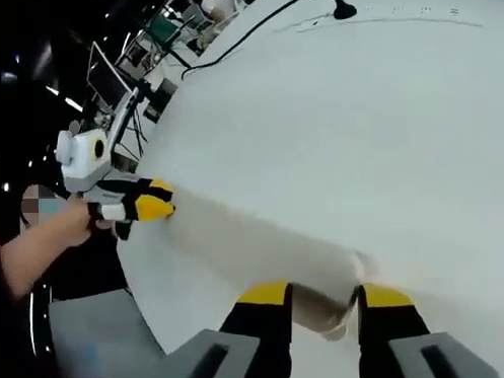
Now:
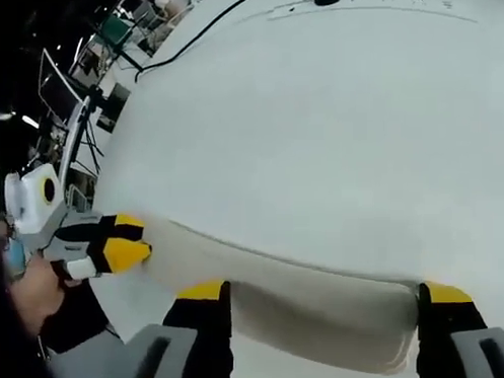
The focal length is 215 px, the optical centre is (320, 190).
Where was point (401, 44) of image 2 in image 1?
[404, 52]
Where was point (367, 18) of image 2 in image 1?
[379, 30]
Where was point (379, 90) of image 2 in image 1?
[376, 94]
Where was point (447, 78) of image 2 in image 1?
[443, 82]
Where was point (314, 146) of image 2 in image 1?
[314, 141]
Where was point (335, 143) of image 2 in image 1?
[330, 139]
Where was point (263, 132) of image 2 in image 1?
[277, 128]
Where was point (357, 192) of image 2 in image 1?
[341, 179]
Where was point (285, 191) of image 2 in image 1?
[286, 175]
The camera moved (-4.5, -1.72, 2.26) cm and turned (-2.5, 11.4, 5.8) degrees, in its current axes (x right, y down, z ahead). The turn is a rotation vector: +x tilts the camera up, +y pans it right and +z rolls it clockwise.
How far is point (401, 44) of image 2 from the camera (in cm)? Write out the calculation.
Same point in image 1: (404, 52)
Lens distortion: too large to triangulate
Estimated depth ≈ 17.3 cm
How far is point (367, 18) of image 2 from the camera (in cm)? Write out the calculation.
Same point in image 1: (379, 30)
Lens distortion: too large to triangulate
Estimated depth ≈ 19.5 cm
